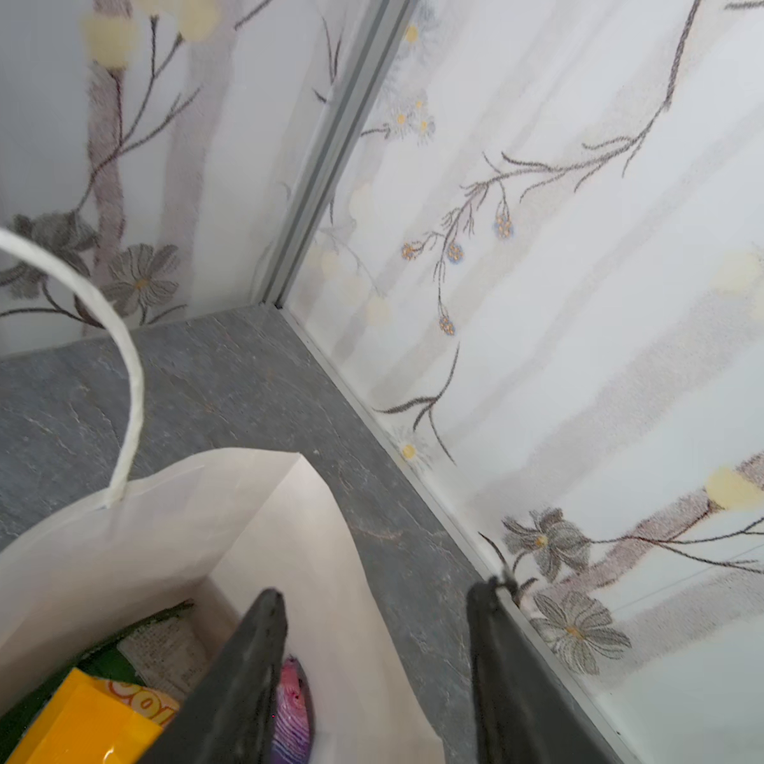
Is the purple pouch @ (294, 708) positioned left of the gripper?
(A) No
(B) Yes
B
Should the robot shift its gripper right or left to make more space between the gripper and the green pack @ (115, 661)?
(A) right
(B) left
A
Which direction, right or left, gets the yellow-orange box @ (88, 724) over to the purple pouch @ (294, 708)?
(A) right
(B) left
A
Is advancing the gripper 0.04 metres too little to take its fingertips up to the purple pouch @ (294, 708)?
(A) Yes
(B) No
A
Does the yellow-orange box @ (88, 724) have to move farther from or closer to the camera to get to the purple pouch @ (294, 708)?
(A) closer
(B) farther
B
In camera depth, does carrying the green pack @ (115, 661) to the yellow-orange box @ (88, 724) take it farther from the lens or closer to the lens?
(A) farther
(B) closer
B
